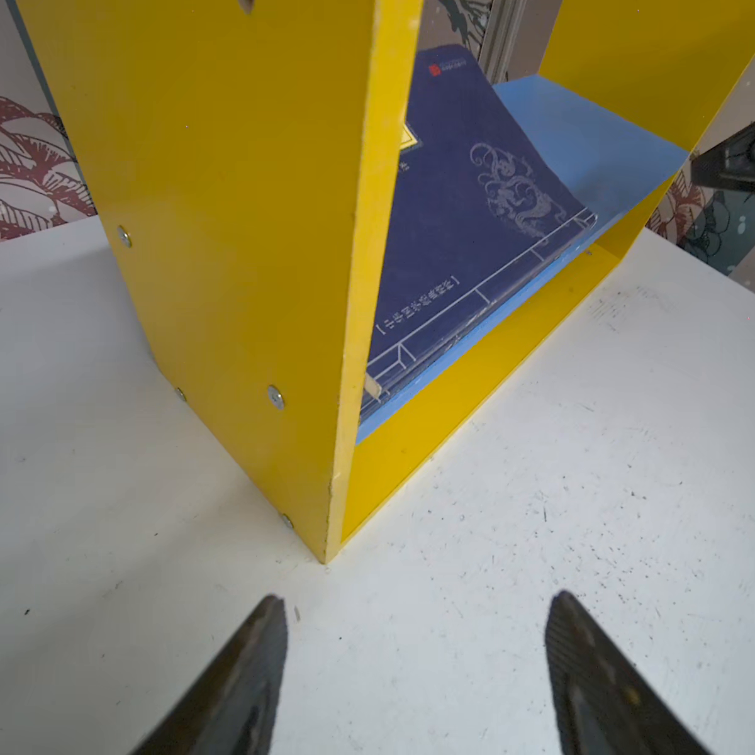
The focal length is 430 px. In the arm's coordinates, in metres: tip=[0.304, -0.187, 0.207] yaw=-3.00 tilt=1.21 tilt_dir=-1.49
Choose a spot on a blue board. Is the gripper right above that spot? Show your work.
Blue board: at (613, 161)
Where the gripper would land: (350, 715)
Error right in the image ≈ 0.201 m
Error up in the image ≈ 0.378 m
Image right, in the arm's axes = (cos(yaw), sin(yaw)) = (cos(-3.00), sin(-3.00)) = (-0.990, -0.141)
Image up, in the arm's axes = (-sin(yaw), cos(yaw)) = (0.141, -0.990)
Move = error right × image right + error up × image up = 0.201 × (-0.990, -0.141) + 0.378 × (0.141, -0.990) = (-0.146, -0.403) m
Target = tip + move = (0.304, -0.187) + (-0.146, -0.403) = (0.158, -0.590) m
Length of the move = √((-0.146)² + (-0.403)²) = 0.429 m
Lined up (within 0.02 m)? 0.429 ≥ 0.02, so no
